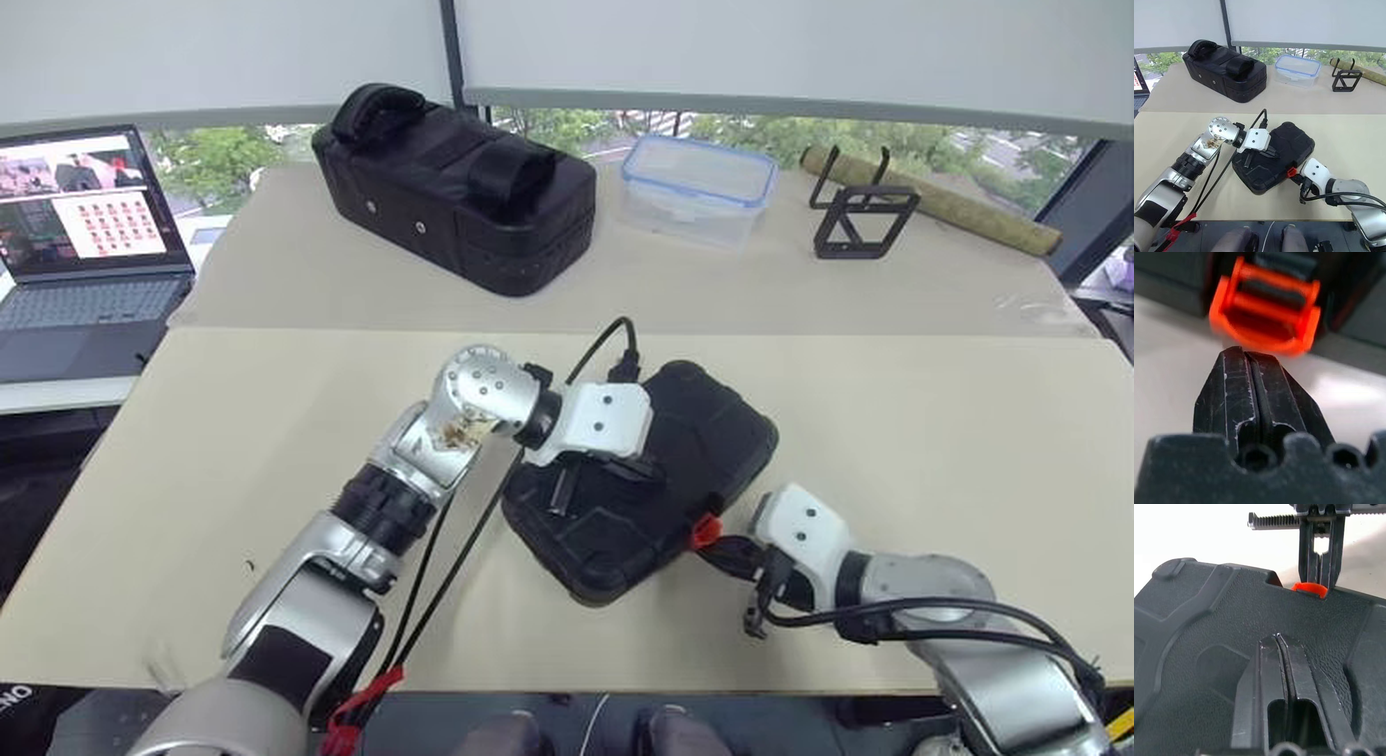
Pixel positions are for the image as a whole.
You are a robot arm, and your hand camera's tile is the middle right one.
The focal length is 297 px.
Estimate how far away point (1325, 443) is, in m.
0.06
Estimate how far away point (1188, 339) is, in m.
0.11
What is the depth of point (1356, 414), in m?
0.10
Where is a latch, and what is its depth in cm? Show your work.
Location: (1265, 309)
Endpoints: (1214, 293), (1317, 325)
Size in pixels = sqrt((1317 - 1214)**2 + (325 - 293)**2) = 108 px
Physical size ~ 2.8 cm
Distance from the camera = focal length * physical size / size in pixels = 297 * 2.8 / 108 = 7.7 cm
